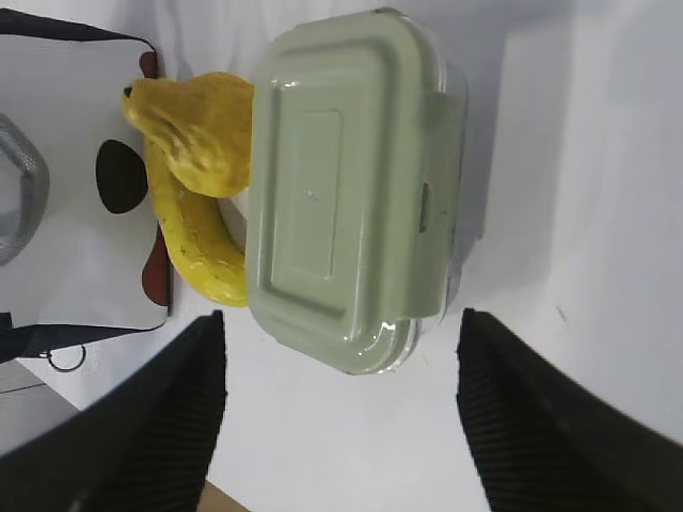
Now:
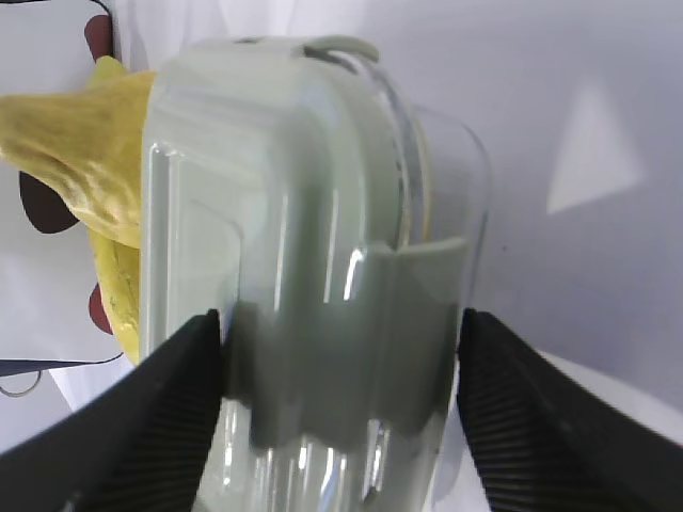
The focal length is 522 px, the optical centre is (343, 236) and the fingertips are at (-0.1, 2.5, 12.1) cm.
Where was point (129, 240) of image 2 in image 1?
[212, 187]
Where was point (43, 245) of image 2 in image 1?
[111, 223]
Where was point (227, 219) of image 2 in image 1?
[330, 109]
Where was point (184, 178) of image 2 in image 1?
[294, 100]
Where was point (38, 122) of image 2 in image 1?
[163, 94]
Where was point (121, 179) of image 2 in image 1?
[213, 137]
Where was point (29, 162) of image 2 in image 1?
[152, 124]
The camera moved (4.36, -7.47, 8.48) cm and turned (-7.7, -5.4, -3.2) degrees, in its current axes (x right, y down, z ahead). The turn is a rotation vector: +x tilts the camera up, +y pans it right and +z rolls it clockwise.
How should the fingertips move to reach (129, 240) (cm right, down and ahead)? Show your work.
Match in image 1: (212, 187)
Lens distortion: small
Without the rotation = (212, 187) rotated by (7.7, 5.4, 3.2) degrees = (266, 111)
Parallax in x = 266 - 129 = 137 px
Pixels from centre = 266 - 343 = -77 px
Depth = (focal length * move right - pixels from centre * move ahead) / parallax = (522 * 4.36 - (-77) * 8.48) / 137 = (2275.92 - (-652.96)) / 137 = 2928.88 / 137 = 21.4 cm
Right of the camera = (x - centre x) * depth / focal length = (129 - 343) * 21.4 / 522 = -8.8 cm
Down from the camera = (y - centre y) * depth / focal length = (240 - 236) * 21.4 / 522 = 0.2 cm
Offset = (right, down, depth) - fingertips = (-8.8, 0.2, 21.4) - (-0.1, 2.5, 12.1) = (-8.7, -2.3, 9.3) cm
Would closing now pinch that exact spot? no
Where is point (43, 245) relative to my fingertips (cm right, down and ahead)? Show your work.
Match in image 1: (111, 223)
Lens distortion: small
Without the rotation = (111, 223) rotated by (7.7, 5.4, 3.2) degrees = (168, 143)
Parallax in x = 168 - 43 = 125 px
Pixels from centre = 168 - 343 = -175 px
Depth = (focal length * move right - pixels from centre * move ahead) / parallax = (522 * 4.36 - (-175) * 8.48) / 125 = (2275.92 - (-1484)) / 125 = 3759.92 / 125 = 30.1 cm
Right of the camera: about -17.1 cm
Down from the camera: about 0.5 cm
Offset = (right, down, depth) - fingertips = (-17.1, 0.5, 30.1) - (-0.1, 2.5, 12.1) = (-17.0, -2.0, 18.0) cm
Would closing now pinch that exact spot? no
